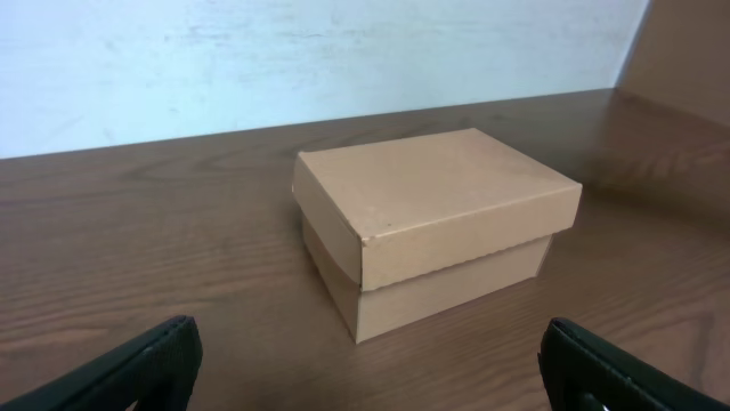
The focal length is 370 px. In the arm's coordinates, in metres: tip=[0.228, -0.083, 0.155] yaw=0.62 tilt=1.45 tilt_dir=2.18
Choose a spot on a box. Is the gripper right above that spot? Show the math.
Box: at (435, 210)
Where the gripper would land: below the picture
Offset right in the picture ≈ 0.051 m
Offset up in the picture ≈ 0.150 m
Picture right, in the arm's axes = (cos(yaw), sin(yaw)) = (cos(0.62), sin(0.62)) = (0.814, 0.581)
Picture up, in the arm's axes = (-sin(yaw), cos(yaw)) = (-0.581, 0.814)
Move = offset right · picture right + offset up · picture up = 0.051 · (0.814, 0.581) + 0.150 · (-0.581, 0.814) = (-0.046, 0.152) m
New position = tip + move = (0.228, -0.083) + (-0.046, 0.152) = (0.182, 0.069) m
Distance to move = √((-0.046)² + 0.152²) = 0.159 m
Lined up (within 0.02 m)? 0.159 ≥ 0.02, so no
